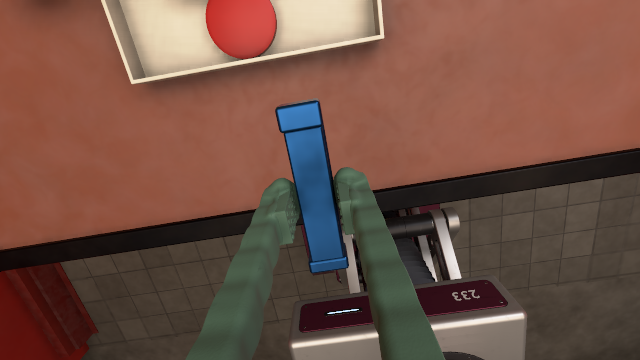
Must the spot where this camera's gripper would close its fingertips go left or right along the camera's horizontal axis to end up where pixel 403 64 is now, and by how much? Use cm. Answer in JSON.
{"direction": "right", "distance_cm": 9.3}

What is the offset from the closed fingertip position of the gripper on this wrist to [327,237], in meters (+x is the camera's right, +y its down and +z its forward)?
(0.006, 0.025, -0.004)

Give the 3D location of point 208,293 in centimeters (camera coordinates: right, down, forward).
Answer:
(-55.8, 56.8, 147.4)

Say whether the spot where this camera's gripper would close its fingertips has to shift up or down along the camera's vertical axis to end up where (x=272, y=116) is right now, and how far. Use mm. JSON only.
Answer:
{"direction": "up", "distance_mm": 82}

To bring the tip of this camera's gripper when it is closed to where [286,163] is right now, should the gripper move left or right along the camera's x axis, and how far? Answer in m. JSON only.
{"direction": "left", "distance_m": 0.039}

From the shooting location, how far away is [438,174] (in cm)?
36.2

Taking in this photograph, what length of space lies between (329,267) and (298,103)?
0.096 m

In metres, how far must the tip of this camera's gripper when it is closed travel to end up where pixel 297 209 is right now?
0.014

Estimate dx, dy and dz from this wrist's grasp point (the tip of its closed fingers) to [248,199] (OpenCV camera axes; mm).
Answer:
(-89, 16, 202)

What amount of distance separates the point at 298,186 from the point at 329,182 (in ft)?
0.055

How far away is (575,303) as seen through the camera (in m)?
1.481

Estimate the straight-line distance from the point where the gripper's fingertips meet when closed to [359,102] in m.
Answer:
0.193

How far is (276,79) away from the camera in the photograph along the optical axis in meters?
0.326

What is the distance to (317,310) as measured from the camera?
1.341 feet

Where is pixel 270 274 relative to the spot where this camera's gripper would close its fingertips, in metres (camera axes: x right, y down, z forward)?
(-0.017, 0.027, -0.062)

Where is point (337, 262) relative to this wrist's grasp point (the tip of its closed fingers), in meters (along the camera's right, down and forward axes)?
(0.012, 0.040, 0.000)

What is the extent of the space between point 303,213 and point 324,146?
40 mm

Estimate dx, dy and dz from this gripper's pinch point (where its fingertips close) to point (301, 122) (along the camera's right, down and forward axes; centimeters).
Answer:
(-0.7, -3.6, -3.2)

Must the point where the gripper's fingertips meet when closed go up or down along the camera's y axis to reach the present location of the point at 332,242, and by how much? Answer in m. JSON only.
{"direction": "down", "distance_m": 0.028}

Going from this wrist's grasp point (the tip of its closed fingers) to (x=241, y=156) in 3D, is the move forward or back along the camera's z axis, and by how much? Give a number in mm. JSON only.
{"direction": "forward", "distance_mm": 183}
